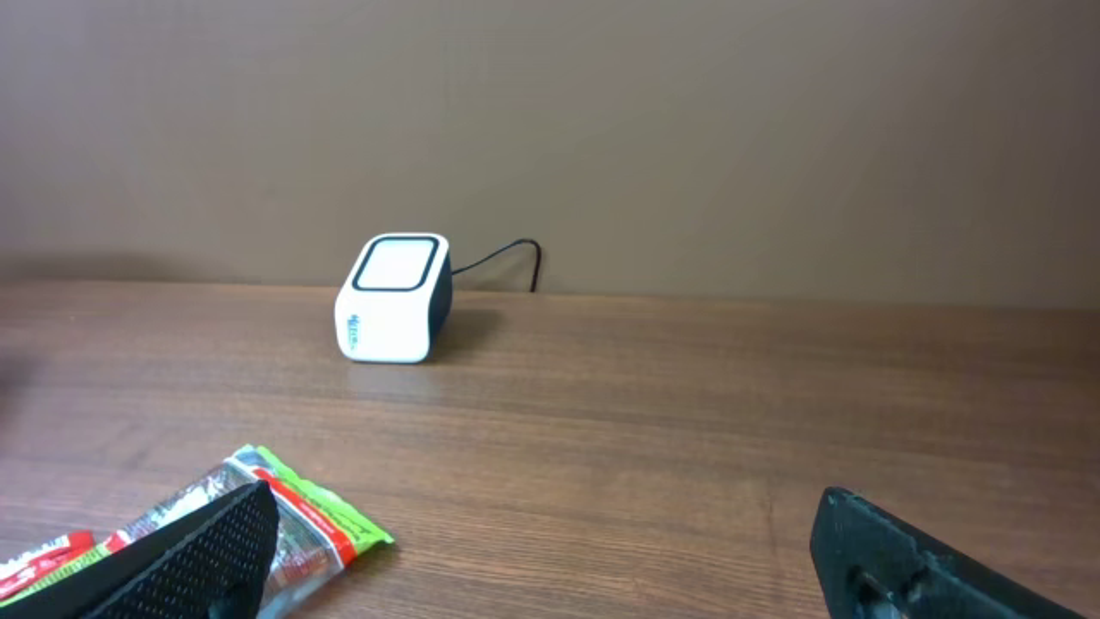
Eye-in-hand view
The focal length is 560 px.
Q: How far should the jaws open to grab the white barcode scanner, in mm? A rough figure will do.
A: ~103 mm
